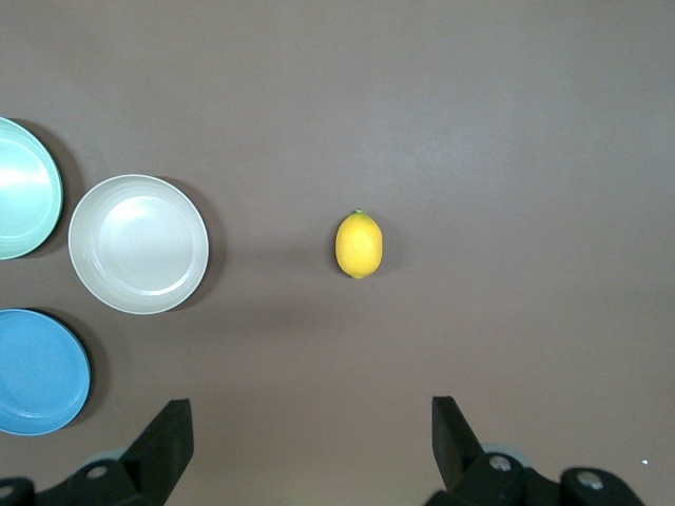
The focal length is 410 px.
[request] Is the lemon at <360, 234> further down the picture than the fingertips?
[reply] no
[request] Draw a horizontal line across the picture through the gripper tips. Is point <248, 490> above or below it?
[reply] below
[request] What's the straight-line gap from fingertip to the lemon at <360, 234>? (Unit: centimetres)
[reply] 37.5 centimetres
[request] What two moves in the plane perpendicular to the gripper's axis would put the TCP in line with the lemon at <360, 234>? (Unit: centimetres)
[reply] 4.0 centimetres to the right, then 4.3 centimetres up
